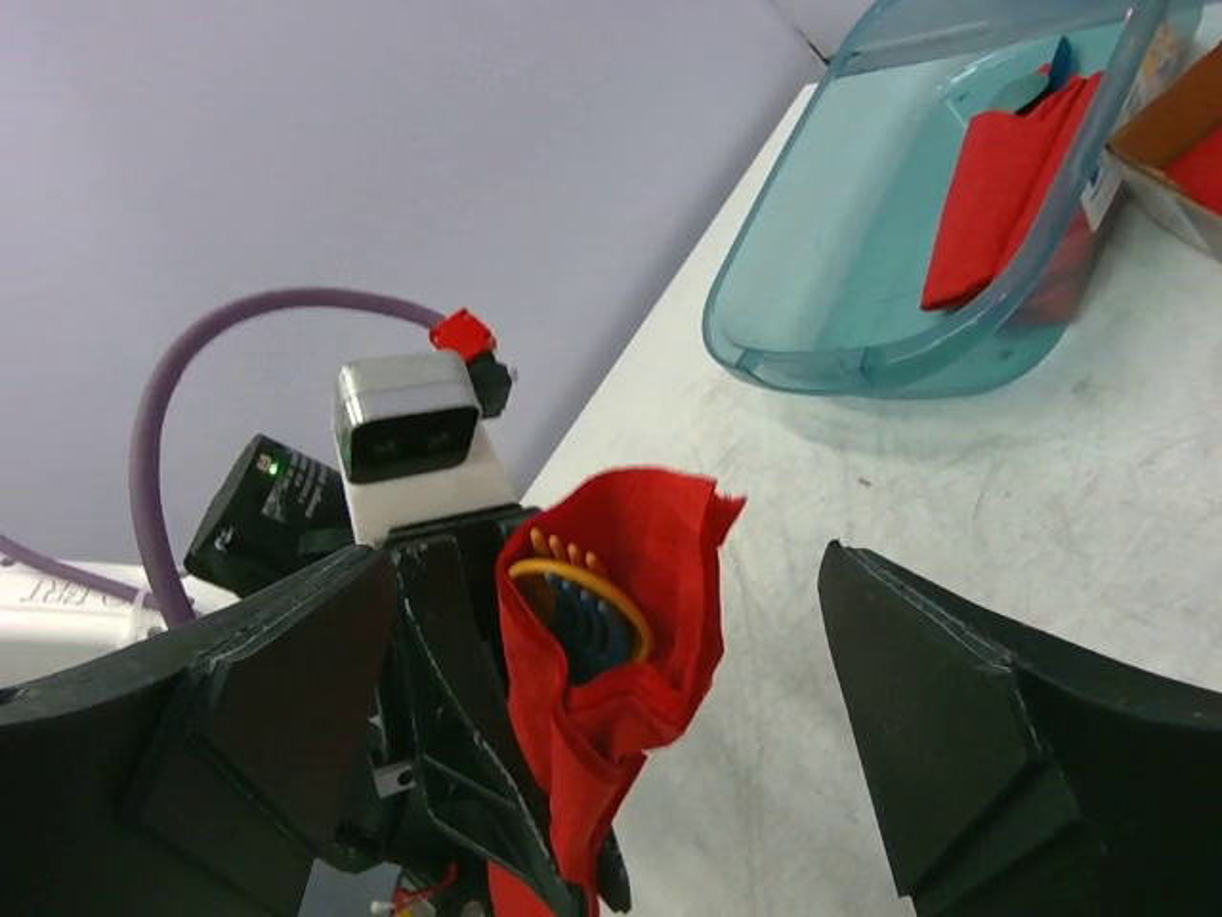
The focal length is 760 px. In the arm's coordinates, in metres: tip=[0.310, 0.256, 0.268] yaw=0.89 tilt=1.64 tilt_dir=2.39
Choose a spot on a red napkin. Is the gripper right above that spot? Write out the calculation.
Red napkin: at (655, 524)
Spot straight below the gripper: (701, 614)
Gap right in the image: about -0.003 m
Gap up in the image: about 0.023 m
Image right, in the arm's axes = (cos(yaw), sin(yaw)) = (cos(0.89), sin(0.89)) = (0.629, 0.777)
Image up, in the arm's axes = (-sin(yaw), cos(yaw)) = (-0.777, 0.629)
Move = gap right * image right + gap up * image up = -0.003 * (0.629, 0.777) + 0.023 * (-0.777, 0.629) = (-0.020, 0.012) m
Goal = tip + move = (0.310, 0.256) + (-0.020, 0.012) = (0.290, 0.268) m
Distance to move = sqrt((-0.020)^2 + 0.012^2) = 0.023 m
Lined up (within 0.02 m)? 0.023 >= 0.02, so no
